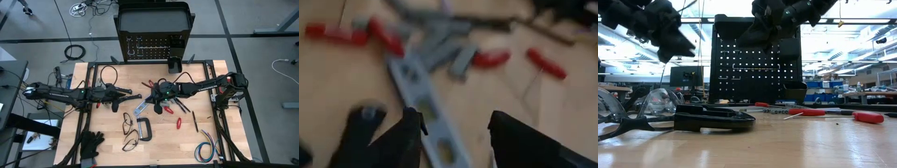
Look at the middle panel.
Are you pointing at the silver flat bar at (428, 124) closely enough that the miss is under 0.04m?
nope
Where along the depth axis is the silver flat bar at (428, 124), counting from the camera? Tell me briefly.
Seen from the camera, the silver flat bar at (428, 124) lies at a depth of 0.29m.
